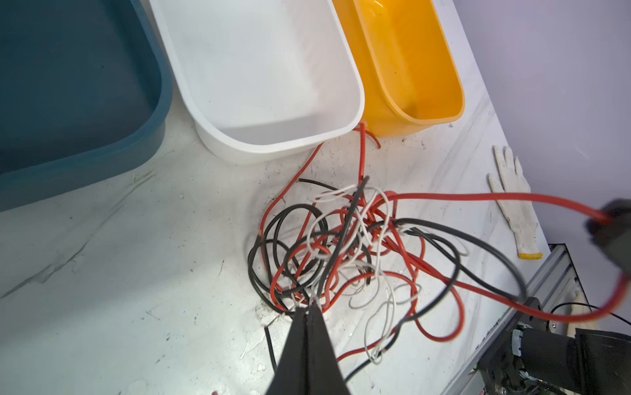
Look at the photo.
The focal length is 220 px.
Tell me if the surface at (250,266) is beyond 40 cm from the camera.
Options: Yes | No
No
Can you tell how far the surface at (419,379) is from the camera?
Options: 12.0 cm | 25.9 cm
25.9 cm
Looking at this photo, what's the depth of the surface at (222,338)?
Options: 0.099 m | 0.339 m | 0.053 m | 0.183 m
0.183 m
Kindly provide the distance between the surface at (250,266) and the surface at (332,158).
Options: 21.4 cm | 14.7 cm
14.7 cm
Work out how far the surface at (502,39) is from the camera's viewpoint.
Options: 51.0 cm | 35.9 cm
51.0 cm
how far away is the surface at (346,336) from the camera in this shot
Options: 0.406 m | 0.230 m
0.230 m
